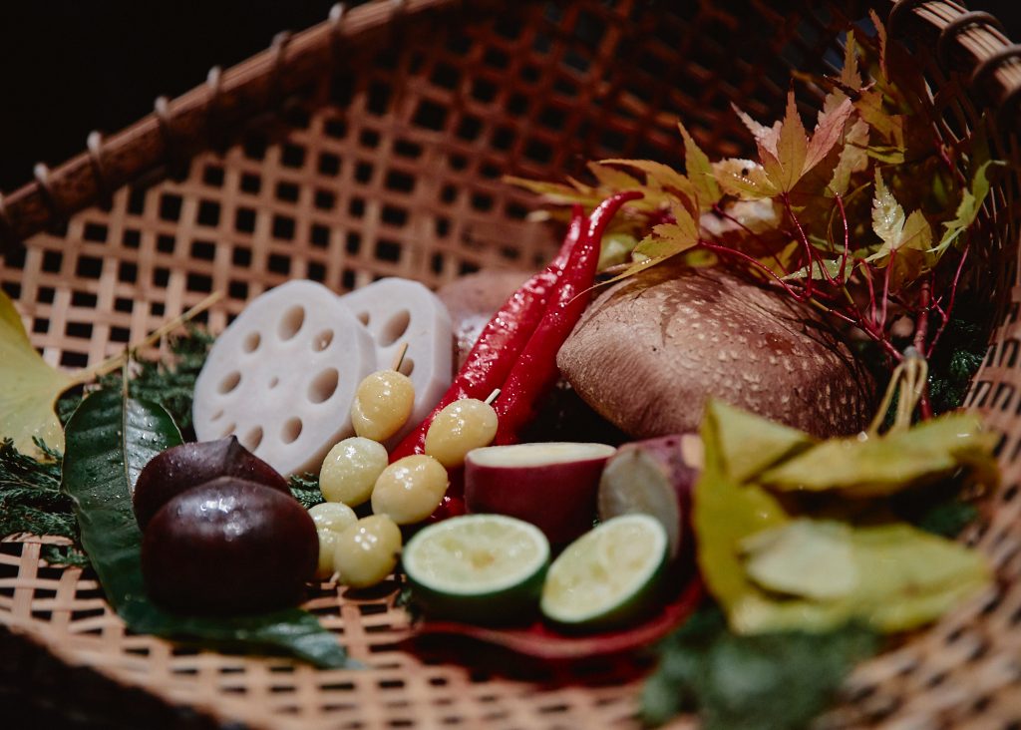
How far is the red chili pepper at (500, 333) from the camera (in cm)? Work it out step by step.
Edge pixels: (581, 206), (396, 460)
True size ≈ 8.8 cm
Size in pixels = √((581 − 396)² + (460 − 206)²) = 314 px
Focal length ≈ 1850 px
Depth = focal length × true size ÷ size in pixels = 1850 × 8.8 ÷ 314 = 51.8 cm
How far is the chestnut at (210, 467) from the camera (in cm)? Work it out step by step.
Edge pixels: (134, 514), (284, 478)
True size ≈ 3.9 cm
Size in pixels = √((284 − 134)² + (514 − 478)²) = 154 px
Depth = focal length × true size ÷ size in pixels = 1850 × 3.9 ÷ 154 = 46.9 cm
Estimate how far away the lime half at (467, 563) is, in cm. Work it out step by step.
Edge pixels: (401, 564), (550, 564)
True size ≈ 3.5 cm
Size in pixels = 550 − 401 = 149 px
Depth = focal length × true size ÷ size in pixels = 1850 × 3.5 ÷ 149 = 43.5 cm
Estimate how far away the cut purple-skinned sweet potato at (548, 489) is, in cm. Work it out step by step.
Edge pixels: (463, 494), (597, 494)
True size ≈ 3.3 cm
Size in pixels = 597 − 463 = 134 px
Depth = focal length × true size ÷ size in pixels = 1850 × 3.3 ÷ 134 = 45.6 cm
